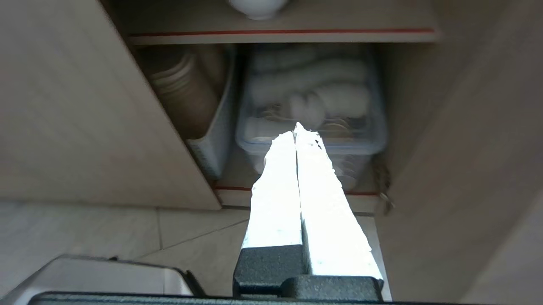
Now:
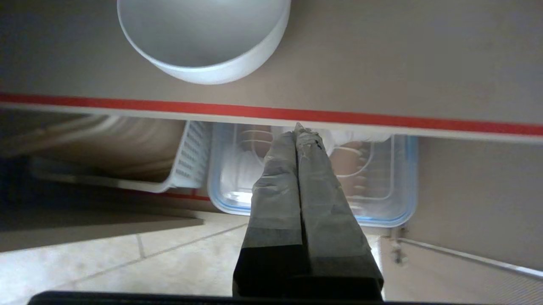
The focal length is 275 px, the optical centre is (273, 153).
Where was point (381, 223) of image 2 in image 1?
[365, 150]
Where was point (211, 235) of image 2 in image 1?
[226, 227]
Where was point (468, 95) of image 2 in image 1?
[389, 21]
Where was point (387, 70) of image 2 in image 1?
[346, 16]
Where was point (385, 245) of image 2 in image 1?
[380, 212]
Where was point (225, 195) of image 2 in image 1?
[248, 140]
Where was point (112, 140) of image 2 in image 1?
[172, 98]
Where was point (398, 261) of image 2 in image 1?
[387, 213]
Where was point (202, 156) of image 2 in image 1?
[225, 145]
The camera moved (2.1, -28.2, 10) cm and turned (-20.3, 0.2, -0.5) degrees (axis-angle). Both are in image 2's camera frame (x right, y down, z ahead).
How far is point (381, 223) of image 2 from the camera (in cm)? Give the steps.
In image 1: (365, 150)
Lens distortion: small
Without the rotation = (365, 150) rotated by (20.3, -0.2, 0.5) degrees = (371, 49)
Parallax in y = 49 - 223 = -174 px
Pixels from centre = 49 - 153 = -104 px
Depth = (focal length · move down - pixels from centre · move ahead) / parallax = (275 · (-28.2) - (-104) · 10) / (-174) = (-7755 - (-1040)) / (-174) = -6715 / (-174) = 38.6 cm
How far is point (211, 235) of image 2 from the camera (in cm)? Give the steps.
In image 1: (226, 227)
Lens distortion: small
Without the rotation = (226, 227) rotated by (20.3, -0.2, 0.5) degrees = (226, 127)
Parallax in y = 127 - 235 = -108 px
Pixels from centre = 127 - 153 = -26 px
Depth = (focal length · move down - pixels from centre · move ahead) / parallax = (275 · (-28.2) - (-26) · 10) / (-108) = (-7755 - (-260)) / (-108) = -7495 / (-108) = 69.4 cm
